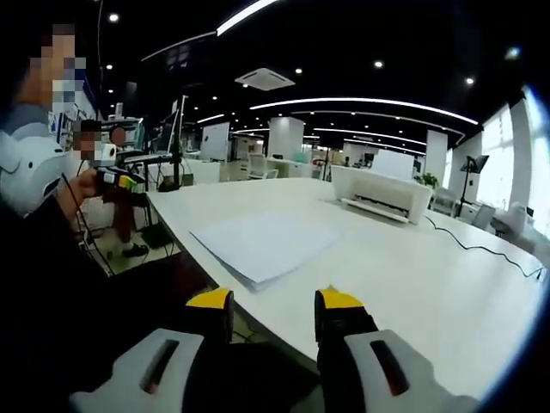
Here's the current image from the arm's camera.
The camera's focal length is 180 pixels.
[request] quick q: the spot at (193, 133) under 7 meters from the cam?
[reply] yes
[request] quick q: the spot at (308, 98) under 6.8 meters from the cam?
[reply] yes
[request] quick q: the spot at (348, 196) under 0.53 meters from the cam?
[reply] no
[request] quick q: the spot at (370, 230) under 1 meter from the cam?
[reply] yes
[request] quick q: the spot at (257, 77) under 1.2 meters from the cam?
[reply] no
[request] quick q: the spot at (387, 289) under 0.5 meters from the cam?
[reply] yes
